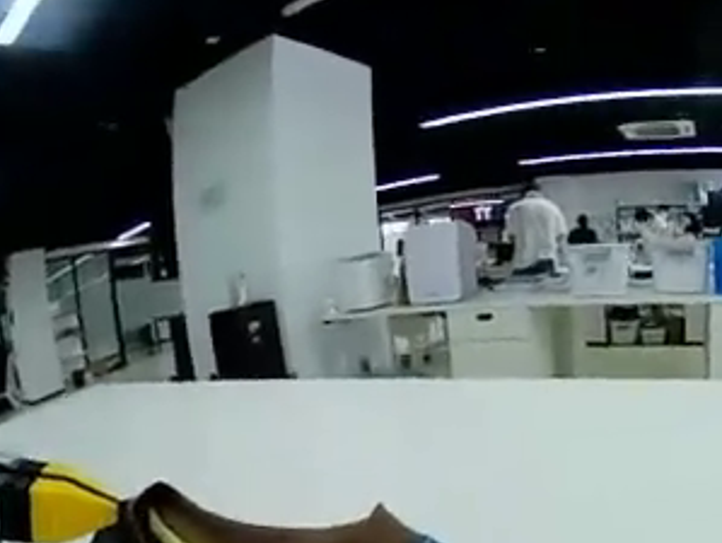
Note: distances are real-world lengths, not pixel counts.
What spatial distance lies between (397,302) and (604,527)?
2.28 m

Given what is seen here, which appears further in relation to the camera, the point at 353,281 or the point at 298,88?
the point at 298,88

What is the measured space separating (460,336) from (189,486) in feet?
5.85

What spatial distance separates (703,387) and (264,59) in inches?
115.51

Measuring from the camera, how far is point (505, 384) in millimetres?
808

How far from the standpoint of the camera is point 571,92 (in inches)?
172.50

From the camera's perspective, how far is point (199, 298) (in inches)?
125.17

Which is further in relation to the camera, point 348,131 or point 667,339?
point 667,339

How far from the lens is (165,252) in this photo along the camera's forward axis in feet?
11.58

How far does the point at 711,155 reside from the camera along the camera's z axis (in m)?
4.96

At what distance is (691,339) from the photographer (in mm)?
3653

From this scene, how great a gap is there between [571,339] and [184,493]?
2465 mm

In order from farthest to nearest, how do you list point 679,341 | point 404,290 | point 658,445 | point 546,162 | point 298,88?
point 546,162, point 679,341, point 298,88, point 404,290, point 658,445

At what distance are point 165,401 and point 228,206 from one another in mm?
2017

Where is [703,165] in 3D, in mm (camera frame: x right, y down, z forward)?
(3890, -1506, 5007)

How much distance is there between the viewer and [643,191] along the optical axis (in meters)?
5.39

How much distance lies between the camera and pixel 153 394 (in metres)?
1.29

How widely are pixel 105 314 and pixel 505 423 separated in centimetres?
650.1

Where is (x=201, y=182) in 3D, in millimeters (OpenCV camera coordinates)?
(-1048, -606, 3164)

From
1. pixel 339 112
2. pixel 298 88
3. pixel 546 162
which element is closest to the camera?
pixel 298 88

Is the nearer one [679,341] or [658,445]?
[658,445]

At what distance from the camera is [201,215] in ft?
10.37

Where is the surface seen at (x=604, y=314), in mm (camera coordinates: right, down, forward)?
(2151, 342, 4137)
